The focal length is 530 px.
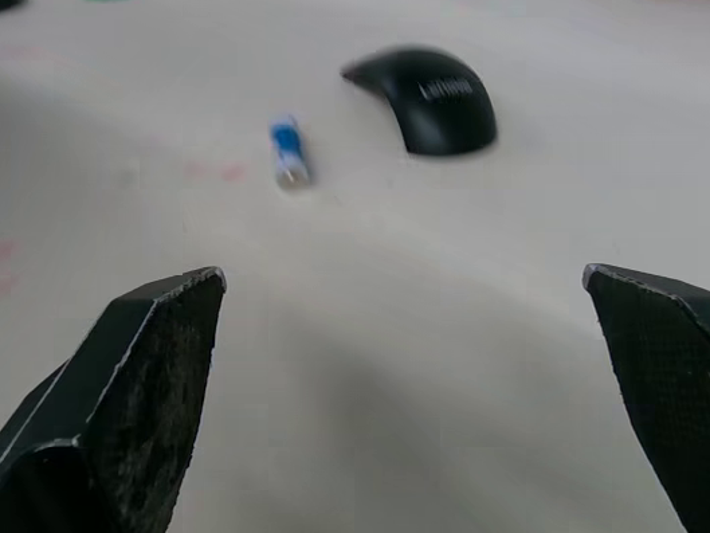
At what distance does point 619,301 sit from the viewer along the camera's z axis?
0.091m

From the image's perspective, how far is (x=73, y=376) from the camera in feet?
0.200

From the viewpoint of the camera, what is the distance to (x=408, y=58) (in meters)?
0.262

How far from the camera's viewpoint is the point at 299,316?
0.157 m

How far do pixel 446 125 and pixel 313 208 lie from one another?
0.077m

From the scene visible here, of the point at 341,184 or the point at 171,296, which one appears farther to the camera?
the point at 341,184

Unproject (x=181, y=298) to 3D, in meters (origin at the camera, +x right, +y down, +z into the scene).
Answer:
(-0.026, 0.005, 0.081)

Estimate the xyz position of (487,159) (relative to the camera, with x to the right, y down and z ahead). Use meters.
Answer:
(0.059, -0.047, 0.230)

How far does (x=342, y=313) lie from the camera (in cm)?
16.0

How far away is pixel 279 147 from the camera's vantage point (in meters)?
0.229

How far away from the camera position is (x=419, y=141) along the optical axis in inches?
9.26

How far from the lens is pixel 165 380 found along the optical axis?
0.072 meters

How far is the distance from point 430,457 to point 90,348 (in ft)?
0.274

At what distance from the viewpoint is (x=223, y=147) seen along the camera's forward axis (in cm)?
23.6

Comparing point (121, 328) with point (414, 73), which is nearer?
point (121, 328)

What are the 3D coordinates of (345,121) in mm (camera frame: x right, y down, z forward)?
(-4, -71, 255)

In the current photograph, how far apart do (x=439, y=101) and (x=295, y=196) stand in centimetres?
8.4

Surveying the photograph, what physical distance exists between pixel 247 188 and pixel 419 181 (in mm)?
70

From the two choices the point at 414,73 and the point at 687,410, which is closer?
the point at 687,410

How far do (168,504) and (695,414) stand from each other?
7.2 cm
